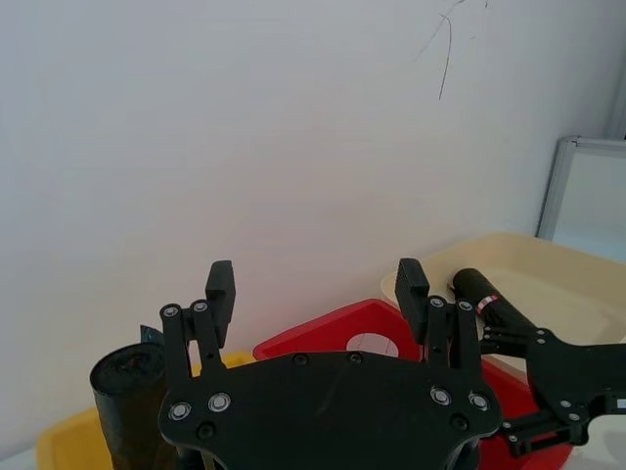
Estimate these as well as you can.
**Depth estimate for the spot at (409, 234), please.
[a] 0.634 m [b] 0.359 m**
a

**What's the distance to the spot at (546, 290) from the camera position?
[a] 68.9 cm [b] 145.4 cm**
a

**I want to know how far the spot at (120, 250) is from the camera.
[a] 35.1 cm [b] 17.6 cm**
a

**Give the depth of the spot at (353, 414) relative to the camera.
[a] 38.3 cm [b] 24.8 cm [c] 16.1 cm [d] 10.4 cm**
d

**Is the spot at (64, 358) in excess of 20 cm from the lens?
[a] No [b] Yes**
b

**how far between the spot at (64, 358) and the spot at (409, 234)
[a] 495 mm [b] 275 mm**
a

